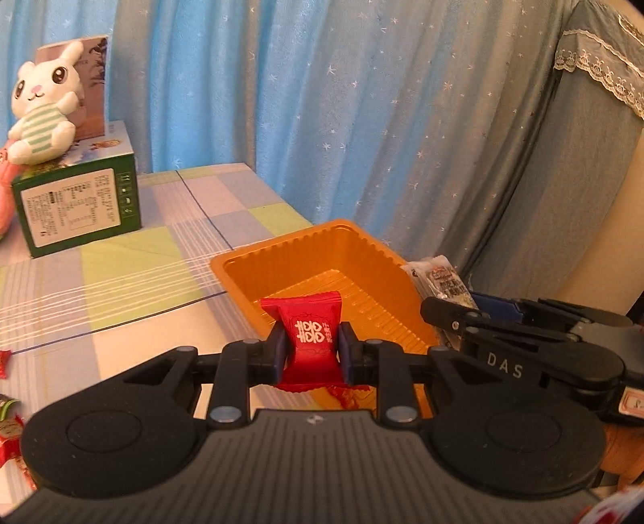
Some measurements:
### From the camera's point of view, which is nearer: the spot at (110, 182) or the spot at (345, 11)?
The spot at (110, 182)

### distance from camera to the spot at (234, 175)? Round it.
About 25 inches

### Estimate the camera's range to the spot at (479, 197). Round it.
About 44 inches

### Tell me if the spot at (72, 282) is nearer to the camera than 20 inches. (Y/N)
Y

### What's the camera depth reading for the spot at (269, 294)? Round it.
About 15 inches

### I'd like the distance from the camera to the spot at (238, 390). Round it.
About 3 inches

